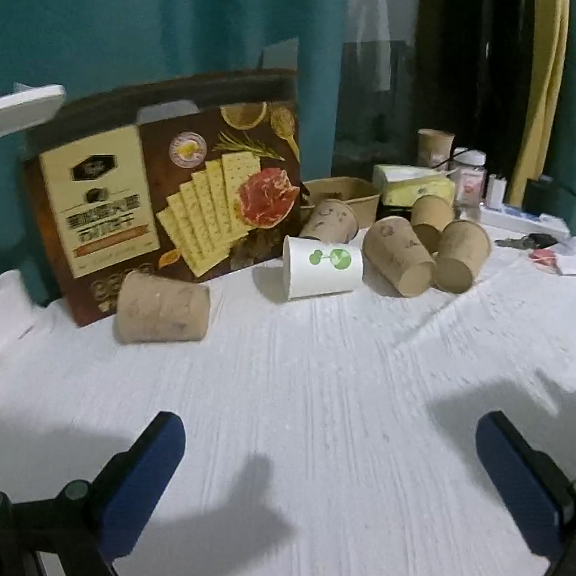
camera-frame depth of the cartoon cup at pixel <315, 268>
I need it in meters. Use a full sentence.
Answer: The distance from the camera to the cartoon cup at pixel <315, 268> is 0.360 m.
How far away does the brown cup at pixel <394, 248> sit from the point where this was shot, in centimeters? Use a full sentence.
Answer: The distance between the lens and the brown cup at pixel <394, 248> is 39.0 cm.
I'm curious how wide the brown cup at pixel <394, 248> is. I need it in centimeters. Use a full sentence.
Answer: The estimated width of the brown cup at pixel <394, 248> is 5.9 cm.
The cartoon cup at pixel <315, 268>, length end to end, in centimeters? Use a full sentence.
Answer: The length of the cartoon cup at pixel <315, 268> is about 8.6 cm.
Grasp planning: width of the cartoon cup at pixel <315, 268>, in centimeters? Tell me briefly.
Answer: The cartoon cup at pixel <315, 268> is roughly 5.6 cm across.
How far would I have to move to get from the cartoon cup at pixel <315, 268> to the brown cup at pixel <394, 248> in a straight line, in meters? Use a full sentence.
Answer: The actual distance between the cartoon cup at pixel <315, 268> and the brown cup at pixel <394, 248> is close to 0.098 m.
